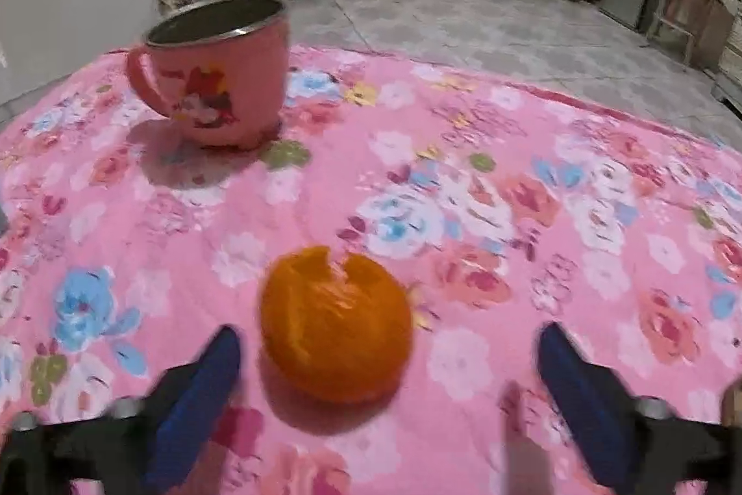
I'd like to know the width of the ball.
4.4 cm
